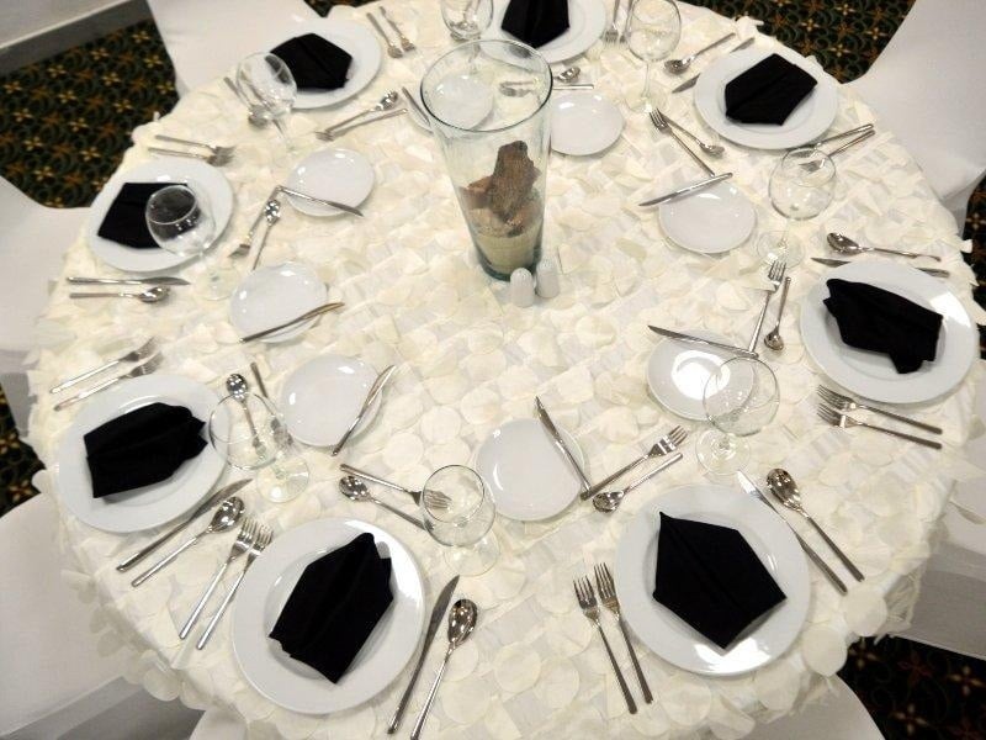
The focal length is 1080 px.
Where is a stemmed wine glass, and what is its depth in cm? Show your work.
Position in the image: (798, 199)
Opposite edges: (772, 262), (816, 147)
Size in pixels = sqrt((816 - 772)^2 + (262 - 147)^2) = 123 px
Physical size ≈ 18.7 cm
Depth = focal length * physical size / size in pixels = 1080 * 18.7 / 123 = 164.2 cm
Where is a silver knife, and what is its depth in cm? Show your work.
Position in the image: (424, 650)
Opposite edges: (390, 734), (455, 576)
Size in pixels = sqrt((455 - 390)^2 + (734 - 576)^2) = 171 px
Physical size ≈ 22.1 cm
Depth = focal length * physical size / size in pixels = 1080 * 22.1 / 171 = 139.6 cm
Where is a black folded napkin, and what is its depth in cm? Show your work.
Position in the image: (335, 607)
Opposite edges: (301, 661), (375, 542)
Size in pixels = sqrt((375 - 301)^2 + (661 - 542)^2) = 140 px
Physical size ≈ 17.9 cm
Depth = focal length * physical size / size in pixels = 1080 * 17.9 / 140 = 138.1 cm
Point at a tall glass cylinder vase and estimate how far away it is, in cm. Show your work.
Position in the image: (496, 144)
Opposite edges: (481, 41), (508, 278)
Size in pixels = sqrt((508 - 481)^2 + (278 - 41)^2) = 239 px
Physical size ≈ 35.4 cm
Depth = focal length * physical size / size in pixels = 1080 * 35.4 / 239 = 160.0 cm
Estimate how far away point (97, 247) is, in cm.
175.3
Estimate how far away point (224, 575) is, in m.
1.45
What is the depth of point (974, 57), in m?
2.02
